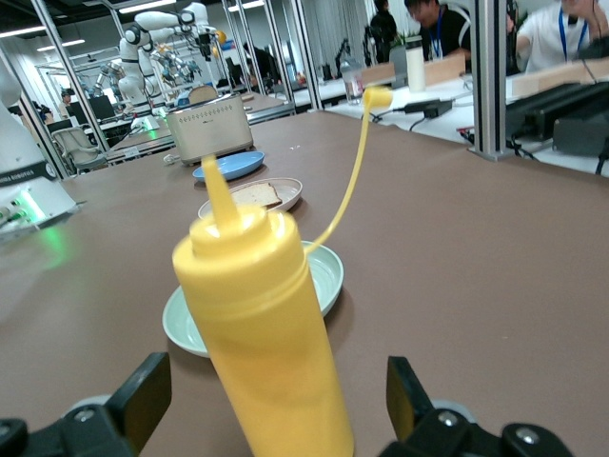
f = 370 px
Hey, are your fingertips off to the right of the mint-green plate at (324, 262)?
A: Yes
B: No

B: No

which way from the bottle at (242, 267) is the gripper in the image, left or right?
A: left
B: right

B: right

The bottle doesn't move, so does the mint-green plate at (324, 262) have to travel farther from the camera or closer to the camera to get to it?
A: closer
B: farther

A: closer

Which vertical direction in the image leads the gripper toward the bottle?
A: up
B: down

A: up

